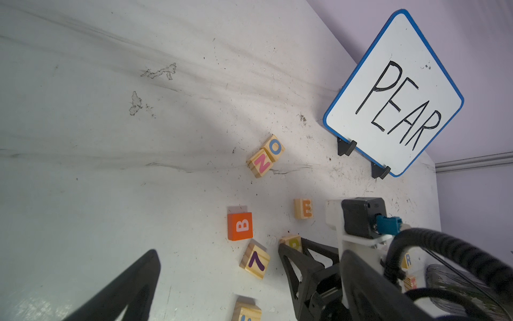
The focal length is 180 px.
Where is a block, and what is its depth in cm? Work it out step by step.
Position in the image: (255, 259)
Edge pixels: (244, 254), (267, 267)
Span in the image = √((267 - 244)² + (267 - 254)²) = 26 px
Physical span ≈ 3.4 cm
Depth = focal length × physical span / span in the image = 180 × 3.4 / 26 = 23.5 cm
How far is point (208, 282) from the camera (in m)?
0.21
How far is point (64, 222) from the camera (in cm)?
15.7
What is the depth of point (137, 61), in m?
0.22
